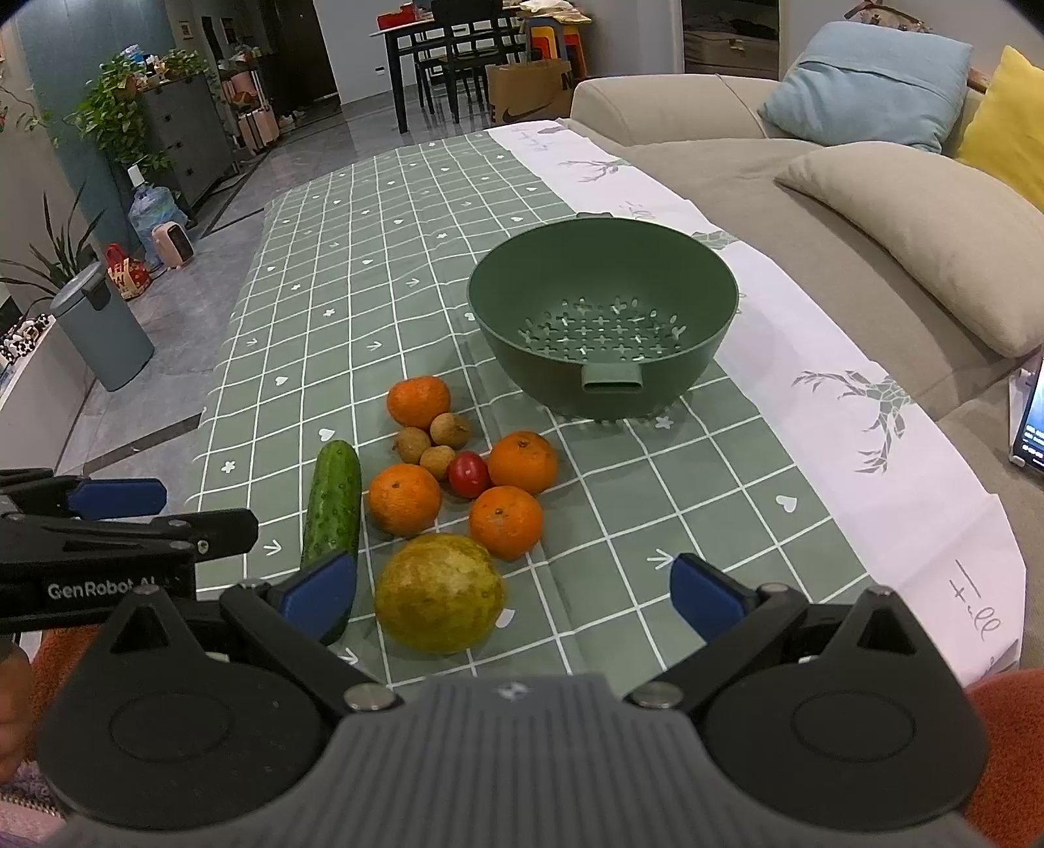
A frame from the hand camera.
* **distant one of the green cucumber, the green bowl:** the green bowl
* **the yellow-green fruit at (440, 590) - width:** 2.4 in
* **camera range to the yellow-green fruit at (440, 590):** 8.7 in
* **straight-line distance the yellow-green fruit at (440, 590) to the green bowl at (603, 316):** 11.7 in
